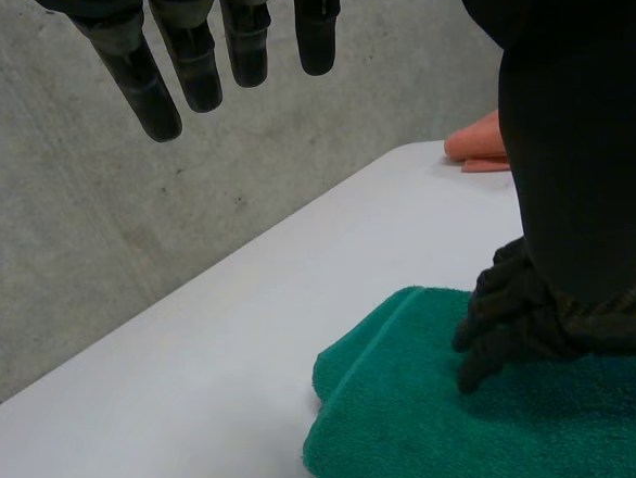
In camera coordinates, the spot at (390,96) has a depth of 98.4 cm.
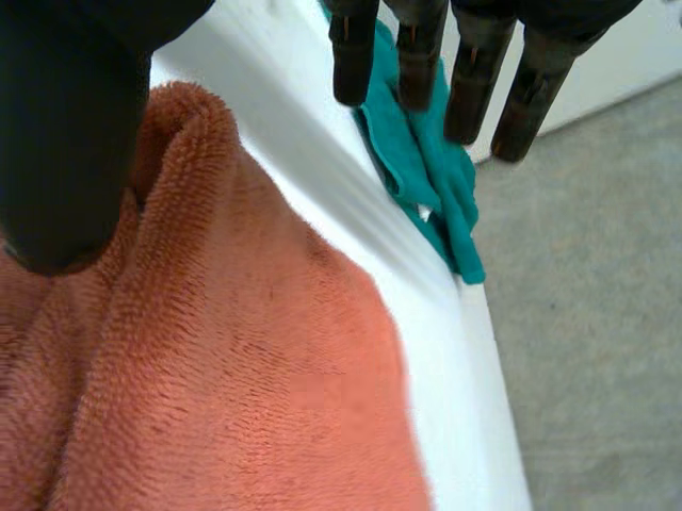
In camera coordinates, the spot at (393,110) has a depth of 51.1 cm.
